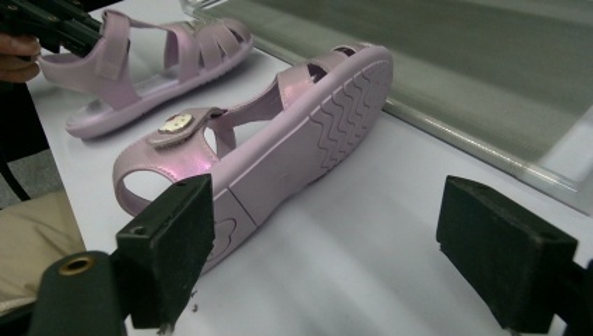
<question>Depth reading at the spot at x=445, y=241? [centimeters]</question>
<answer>approximately 9.6 centimetres</answer>
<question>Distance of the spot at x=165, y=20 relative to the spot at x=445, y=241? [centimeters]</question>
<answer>approximately 46.9 centimetres</answer>
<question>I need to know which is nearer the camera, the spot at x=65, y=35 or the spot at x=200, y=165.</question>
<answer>the spot at x=200, y=165</answer>
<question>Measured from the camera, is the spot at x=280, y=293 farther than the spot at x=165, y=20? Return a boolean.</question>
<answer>false</answer>
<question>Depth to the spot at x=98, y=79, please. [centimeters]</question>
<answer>approximately 23.5 centimetres</answer>
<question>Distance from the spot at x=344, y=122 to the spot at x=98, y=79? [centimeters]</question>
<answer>approximately 19.9 centimetres</answer>
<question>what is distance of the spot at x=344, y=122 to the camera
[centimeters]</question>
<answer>approximately 16.4 centimetres</answer>
